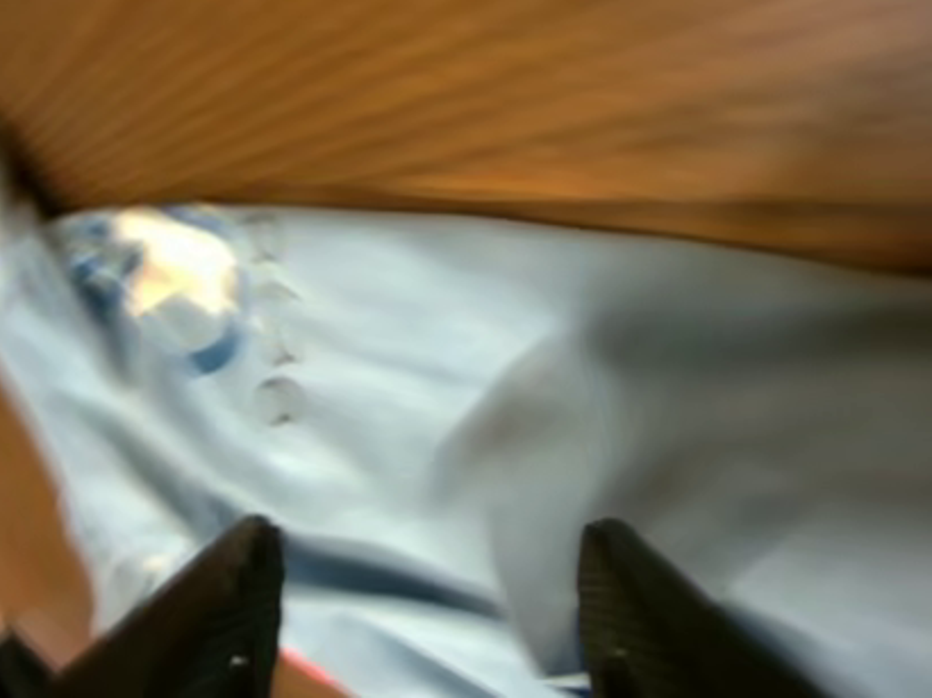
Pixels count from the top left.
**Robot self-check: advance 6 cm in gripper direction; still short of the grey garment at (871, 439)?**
No.

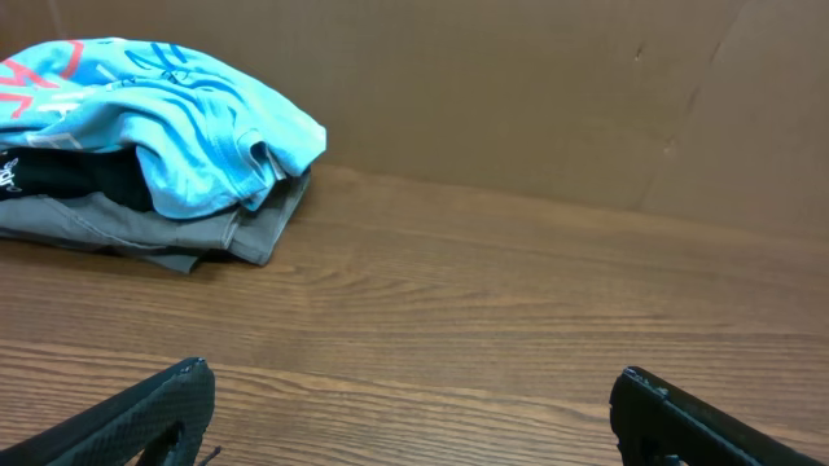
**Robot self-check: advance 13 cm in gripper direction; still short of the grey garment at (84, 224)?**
Yes.

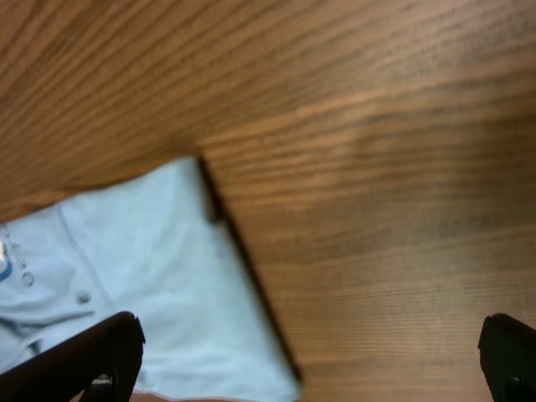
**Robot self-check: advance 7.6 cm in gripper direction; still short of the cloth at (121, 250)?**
Yes.

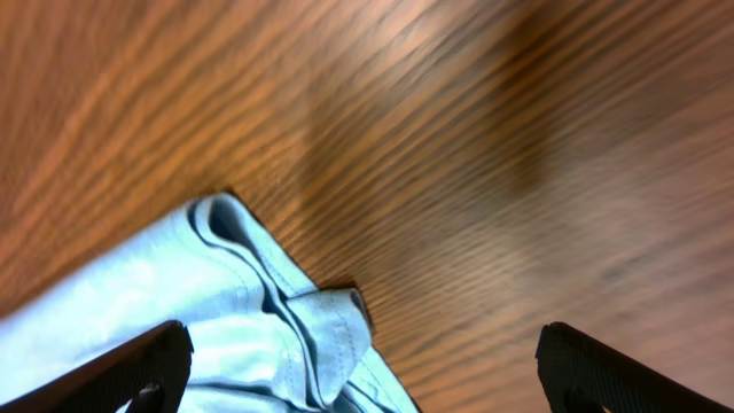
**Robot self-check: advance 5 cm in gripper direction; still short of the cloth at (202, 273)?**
Yes.

